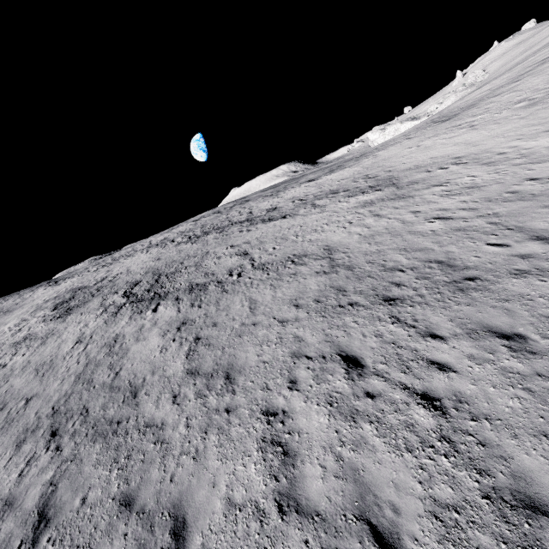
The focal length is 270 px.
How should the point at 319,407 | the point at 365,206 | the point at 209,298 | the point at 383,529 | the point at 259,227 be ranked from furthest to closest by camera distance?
the point at 259,227, the point at 365,206, the point at 209,298, the point at 319,407, the point at 383,529

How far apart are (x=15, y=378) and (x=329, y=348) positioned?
1760cm

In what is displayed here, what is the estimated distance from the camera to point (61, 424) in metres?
10.2

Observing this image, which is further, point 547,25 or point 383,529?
point 547,25

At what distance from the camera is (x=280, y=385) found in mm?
8430

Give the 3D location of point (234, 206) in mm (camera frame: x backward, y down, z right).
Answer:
(-63031, -15659, -9159)

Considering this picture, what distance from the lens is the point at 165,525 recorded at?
6.05m

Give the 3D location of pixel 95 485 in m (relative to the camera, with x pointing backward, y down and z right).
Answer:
(-7.48, 5.74, -4.87)

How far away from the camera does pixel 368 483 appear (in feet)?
18.2

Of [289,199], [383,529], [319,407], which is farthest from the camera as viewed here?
[289,199]

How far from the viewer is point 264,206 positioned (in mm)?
39281

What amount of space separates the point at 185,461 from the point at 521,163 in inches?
861

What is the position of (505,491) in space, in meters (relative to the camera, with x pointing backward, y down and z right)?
(-4.79, 3.79, 4.03)

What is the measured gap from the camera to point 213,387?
9336 mm

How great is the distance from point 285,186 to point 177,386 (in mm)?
54913

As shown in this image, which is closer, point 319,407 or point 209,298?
point 319,407

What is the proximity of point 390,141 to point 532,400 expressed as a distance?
49.2 metres

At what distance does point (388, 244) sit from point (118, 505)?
1401 centimetres

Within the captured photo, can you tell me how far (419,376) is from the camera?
7.19 meters

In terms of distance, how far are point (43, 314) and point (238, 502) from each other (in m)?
32.8

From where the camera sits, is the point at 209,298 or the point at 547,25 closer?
the point at 209,298

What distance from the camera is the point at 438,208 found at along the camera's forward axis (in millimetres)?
15211

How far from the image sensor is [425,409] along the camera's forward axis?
21.0ft
